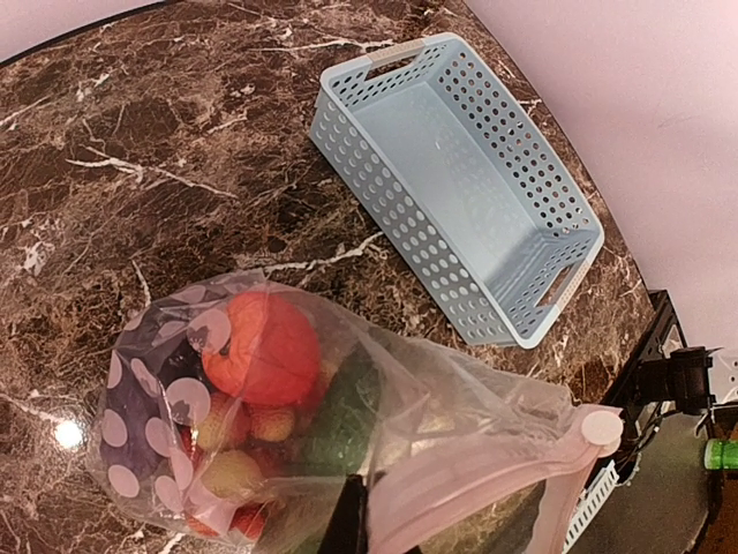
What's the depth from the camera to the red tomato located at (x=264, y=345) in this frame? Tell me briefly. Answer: Close to 20.1 centimetres.
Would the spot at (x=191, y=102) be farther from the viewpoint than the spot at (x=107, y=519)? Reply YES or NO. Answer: YES
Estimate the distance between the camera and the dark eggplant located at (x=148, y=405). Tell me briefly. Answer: Roughly 20.9 centimetres.
